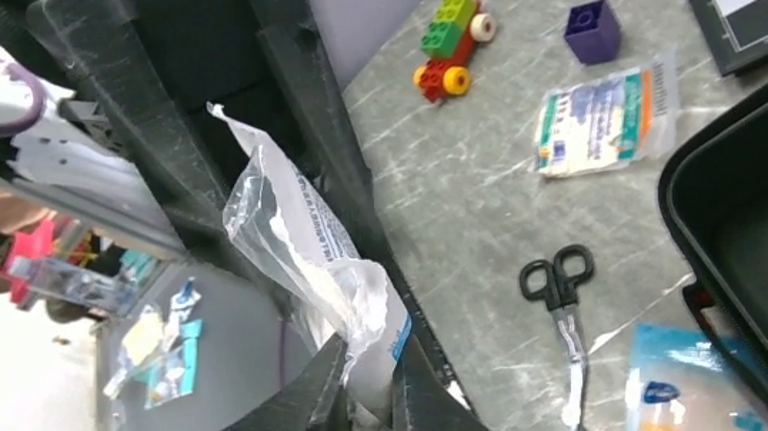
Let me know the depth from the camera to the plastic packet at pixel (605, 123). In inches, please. 18.2 inches.
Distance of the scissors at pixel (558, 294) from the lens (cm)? 43.6 centimetres.
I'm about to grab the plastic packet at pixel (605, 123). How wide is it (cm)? 11.4 centimetres.
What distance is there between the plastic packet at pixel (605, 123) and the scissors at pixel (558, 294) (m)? 0.150 metres.
